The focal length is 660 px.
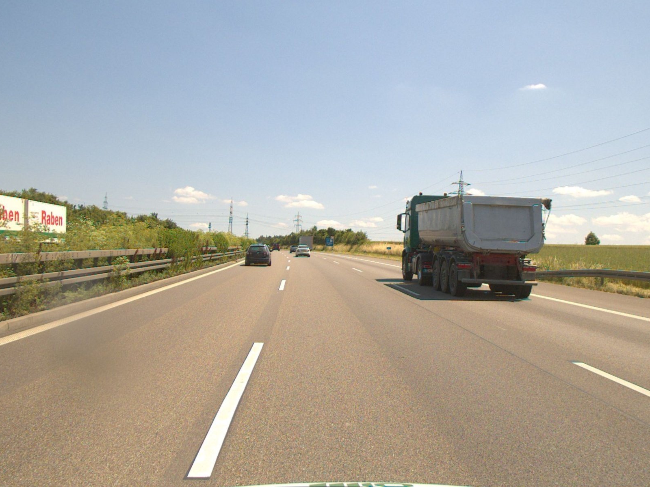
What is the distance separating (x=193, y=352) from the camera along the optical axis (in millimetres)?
9161

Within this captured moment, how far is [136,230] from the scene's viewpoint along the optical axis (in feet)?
92.4

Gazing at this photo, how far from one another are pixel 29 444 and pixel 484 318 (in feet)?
34.4

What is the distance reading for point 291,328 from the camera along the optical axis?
11.8 metres

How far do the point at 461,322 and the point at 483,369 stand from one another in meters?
4.83

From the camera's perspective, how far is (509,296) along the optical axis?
20238 mm

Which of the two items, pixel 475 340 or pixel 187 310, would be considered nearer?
pixel 475 340

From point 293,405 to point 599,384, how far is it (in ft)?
11.5

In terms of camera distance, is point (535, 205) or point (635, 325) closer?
point (635, 325)

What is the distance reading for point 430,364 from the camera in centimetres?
846

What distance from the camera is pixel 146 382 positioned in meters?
7.22

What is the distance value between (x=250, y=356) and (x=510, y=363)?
3.44m

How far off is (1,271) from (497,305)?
11.5 m

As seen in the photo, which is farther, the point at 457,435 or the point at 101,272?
the point at 101,272

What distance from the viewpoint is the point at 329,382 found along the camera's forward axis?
7351 millimetres

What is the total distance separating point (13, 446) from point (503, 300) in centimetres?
1536

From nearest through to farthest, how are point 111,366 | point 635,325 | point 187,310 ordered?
point 111,366, point 635,325, point 187,310

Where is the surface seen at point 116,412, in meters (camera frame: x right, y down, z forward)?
(-1.86, 1.44, 5.89)

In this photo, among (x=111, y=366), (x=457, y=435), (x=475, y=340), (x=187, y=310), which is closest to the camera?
(x=457, y=435)

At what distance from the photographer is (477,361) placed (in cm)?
866

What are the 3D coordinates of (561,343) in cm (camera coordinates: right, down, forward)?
(375, 152, 1040)

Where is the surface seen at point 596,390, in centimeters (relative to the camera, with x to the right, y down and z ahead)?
(293, 152, 709)

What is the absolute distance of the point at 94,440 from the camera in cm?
514
